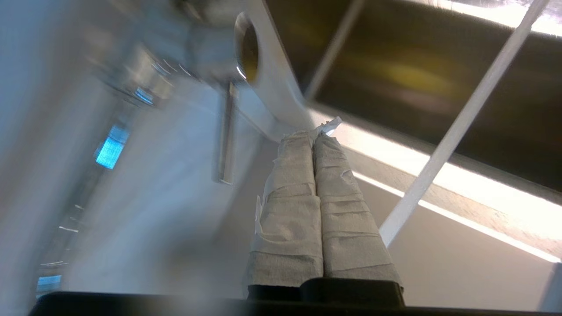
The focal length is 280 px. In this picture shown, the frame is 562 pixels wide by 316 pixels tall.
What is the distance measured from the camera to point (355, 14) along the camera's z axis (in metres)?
0.468

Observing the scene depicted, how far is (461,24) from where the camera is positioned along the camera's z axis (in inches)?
16.91

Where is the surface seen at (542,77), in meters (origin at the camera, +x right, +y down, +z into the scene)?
(0.363, -0.114, 0.393)

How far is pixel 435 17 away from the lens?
43.7 cm

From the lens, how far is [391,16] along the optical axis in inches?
17.86

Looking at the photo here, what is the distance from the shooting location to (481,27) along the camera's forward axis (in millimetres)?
423

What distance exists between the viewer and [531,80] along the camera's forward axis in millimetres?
397

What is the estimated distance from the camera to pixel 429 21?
1.447ft

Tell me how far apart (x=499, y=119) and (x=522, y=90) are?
0.155ft

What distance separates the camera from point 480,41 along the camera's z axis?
42.9 cm

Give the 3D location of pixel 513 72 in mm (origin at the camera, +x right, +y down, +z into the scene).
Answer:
(335, -126, 408)

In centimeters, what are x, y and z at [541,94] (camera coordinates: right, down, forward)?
(36.4, -9.1, 39.6)

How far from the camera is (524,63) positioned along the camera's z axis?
405mm
